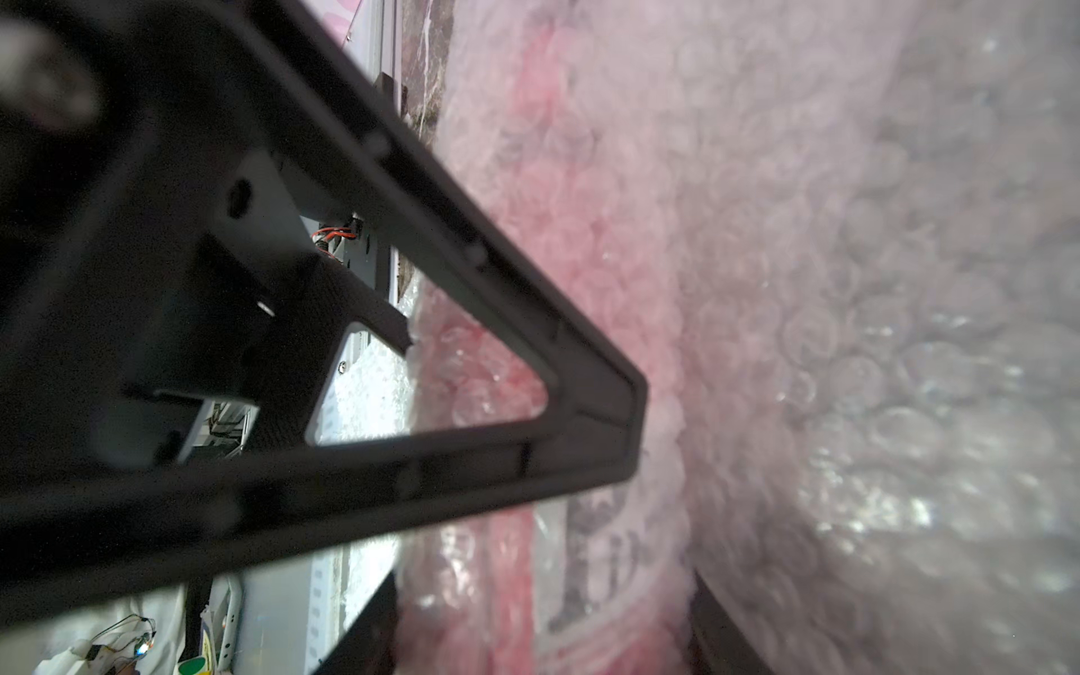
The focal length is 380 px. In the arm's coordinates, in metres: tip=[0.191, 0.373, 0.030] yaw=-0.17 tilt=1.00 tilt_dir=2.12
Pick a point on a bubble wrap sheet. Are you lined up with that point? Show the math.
Bubble wrap sheet: at (785, 181)
Spot straight below the gripper: (600, 536)
Offset right in the image ≈ 0.057 m
Offset up in the image ≈ 0.083 m
Image right, in the arm's axes = (cos(yaw), sin(yaw)) = (cos(-0.17), sin(-0.17)) = (0.986, -0.169)
Image up, in the arm's axes = (-sin(yaw), cos(yaw)) = (0.169, 0.986)
Move = offset right × image right + offset up × image up = 0.057 × (0.986, -0.169) + 0.083 × (0.169, 0.986) = (0.070, 0.072) m
Target = tip + move = (0.191, 0.373) + (0.070, 0.072) = (0.261, 0.445) m
Length of the move = √(0.070² + 0.072²) = 0.100 m
Lined up (within 0.02 m)? 0.100 ≥ 0.02, so no
